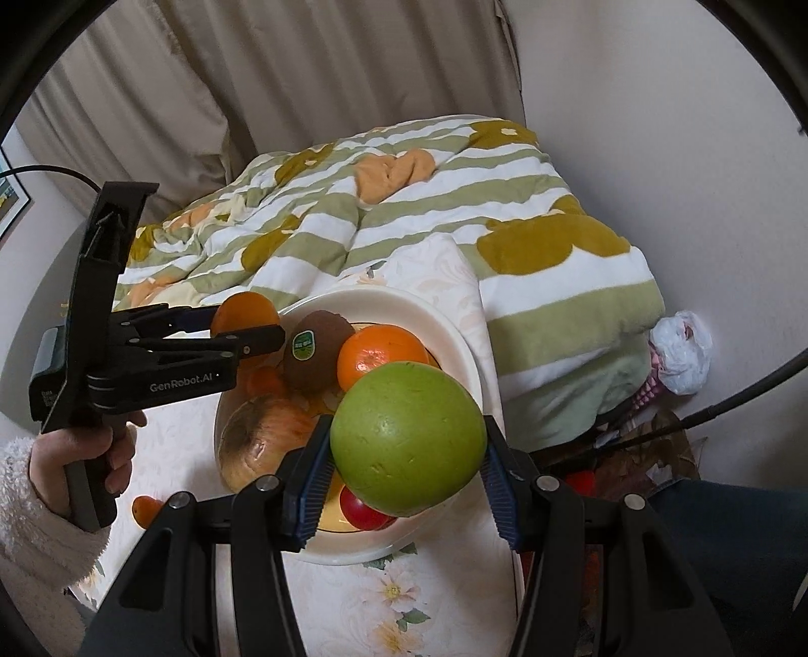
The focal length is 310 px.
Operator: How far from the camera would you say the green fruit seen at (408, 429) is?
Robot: 0.085 meters
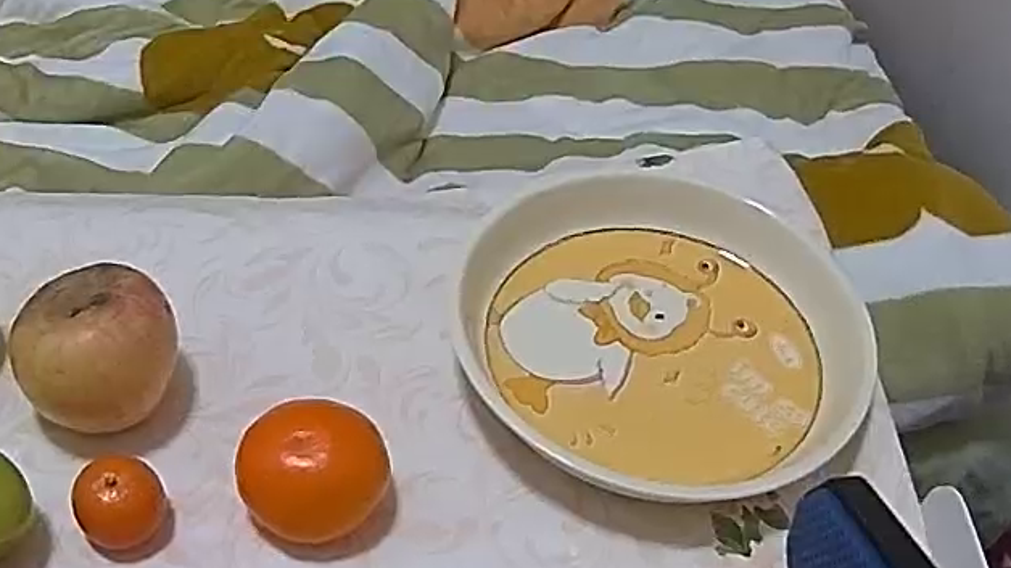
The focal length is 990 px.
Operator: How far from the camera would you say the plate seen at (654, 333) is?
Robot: 0.453 meters
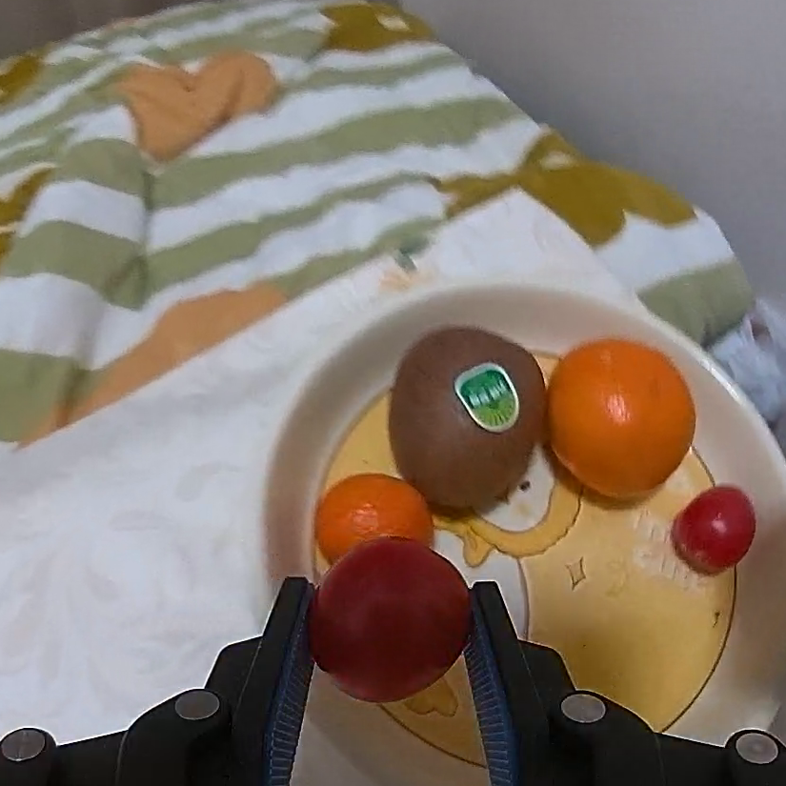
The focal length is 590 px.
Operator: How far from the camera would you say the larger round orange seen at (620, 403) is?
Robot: 0.182 meters
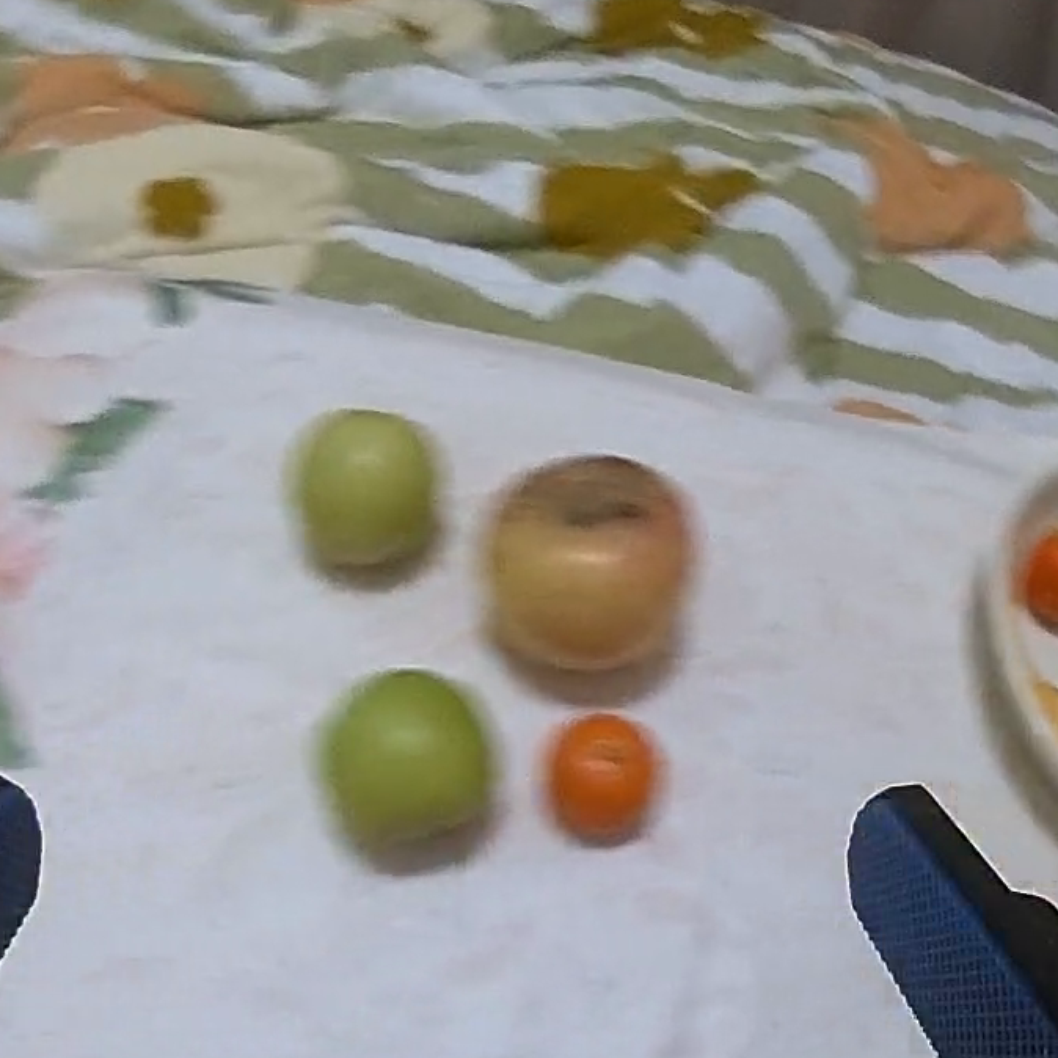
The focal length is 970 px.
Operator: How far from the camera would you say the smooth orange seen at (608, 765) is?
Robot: 0.278 meters
